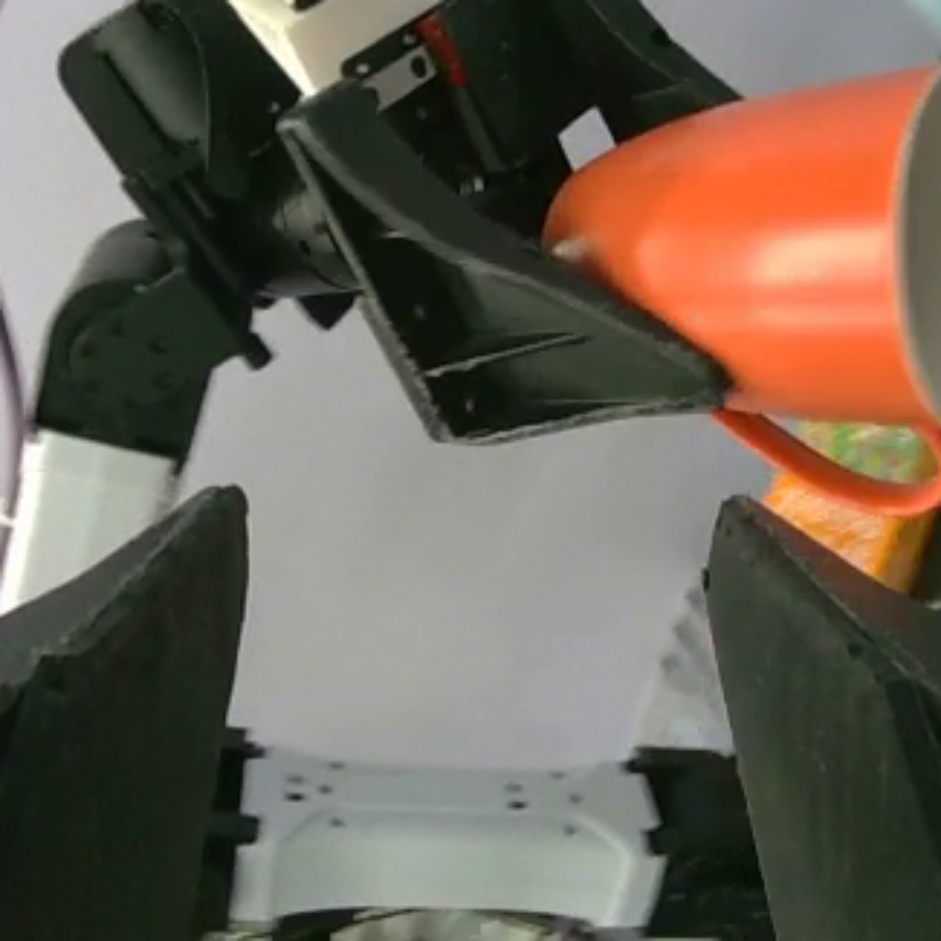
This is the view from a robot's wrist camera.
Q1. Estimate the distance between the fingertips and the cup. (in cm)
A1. 13

